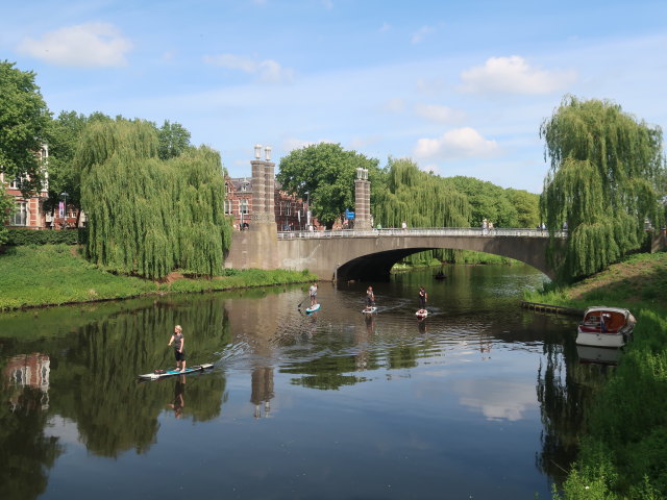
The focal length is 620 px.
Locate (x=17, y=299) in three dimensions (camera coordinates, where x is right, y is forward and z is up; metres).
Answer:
(-19.84, 38.75, -3.10)

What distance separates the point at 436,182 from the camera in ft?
241

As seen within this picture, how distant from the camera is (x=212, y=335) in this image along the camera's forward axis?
103 feet

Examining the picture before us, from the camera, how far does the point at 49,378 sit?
22500mm

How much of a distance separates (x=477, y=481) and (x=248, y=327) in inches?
856

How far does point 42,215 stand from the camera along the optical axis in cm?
6288

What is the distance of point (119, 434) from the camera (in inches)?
661

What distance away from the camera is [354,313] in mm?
40781

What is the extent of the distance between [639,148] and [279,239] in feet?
116

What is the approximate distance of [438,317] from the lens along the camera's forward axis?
39156mm

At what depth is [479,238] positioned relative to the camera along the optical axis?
52406mm

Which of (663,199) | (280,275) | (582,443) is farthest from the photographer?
(280,275)

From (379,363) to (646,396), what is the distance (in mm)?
11783

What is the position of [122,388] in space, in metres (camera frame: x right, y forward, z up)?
(-7.31, 21.41, -4.78)

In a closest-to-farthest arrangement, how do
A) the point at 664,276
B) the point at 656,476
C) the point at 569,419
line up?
the point at 656,476, the point at 569,419, the point at 664,276

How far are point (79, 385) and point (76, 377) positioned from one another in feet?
4.15

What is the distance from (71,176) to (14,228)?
620cm

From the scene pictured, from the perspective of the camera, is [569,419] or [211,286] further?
[211,286]

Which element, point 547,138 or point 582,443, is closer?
point 582,443

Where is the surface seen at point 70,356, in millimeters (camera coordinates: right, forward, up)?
(-11141, 26156, -4523)

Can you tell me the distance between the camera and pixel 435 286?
5975 centimetres

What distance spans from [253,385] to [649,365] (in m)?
12.6

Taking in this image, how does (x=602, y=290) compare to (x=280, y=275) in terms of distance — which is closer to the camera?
(x=602, y=290)
